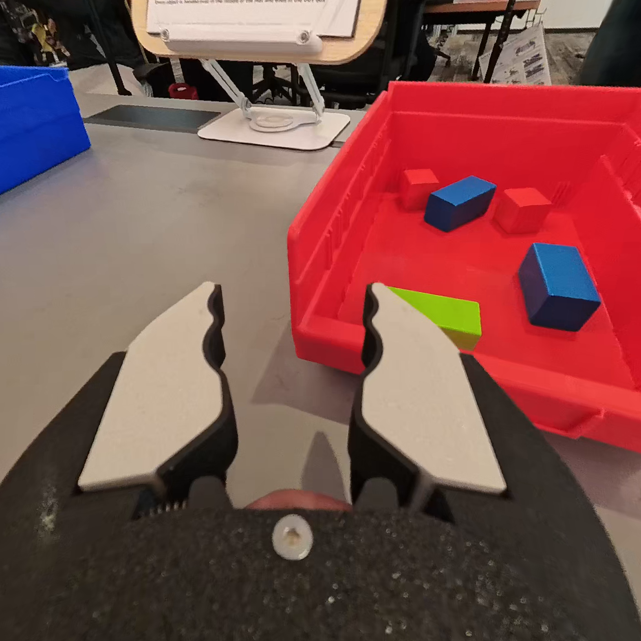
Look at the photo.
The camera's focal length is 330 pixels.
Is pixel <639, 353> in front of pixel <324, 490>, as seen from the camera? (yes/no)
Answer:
no
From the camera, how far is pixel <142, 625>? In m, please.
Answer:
0.040 meters, roughly.
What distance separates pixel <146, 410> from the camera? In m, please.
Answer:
Estimated at 0.071 meters.
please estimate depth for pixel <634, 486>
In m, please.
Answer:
0.178 meters, roughly.
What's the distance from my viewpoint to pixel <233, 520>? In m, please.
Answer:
The camera is 0.051 meters from pixel <233, 520>.
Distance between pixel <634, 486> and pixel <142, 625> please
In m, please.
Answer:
0.228 meters
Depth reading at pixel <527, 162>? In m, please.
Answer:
Roughly 0.336 meters.
